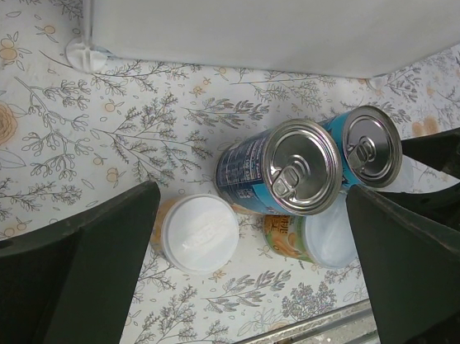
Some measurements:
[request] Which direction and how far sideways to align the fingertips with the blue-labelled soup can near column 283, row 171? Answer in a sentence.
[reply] The arm's lateral step to align the jaws with the blue-labelled soup can near column 283, row 171 is 0.026 metres right.
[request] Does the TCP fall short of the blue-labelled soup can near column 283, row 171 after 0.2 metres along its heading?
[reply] No.
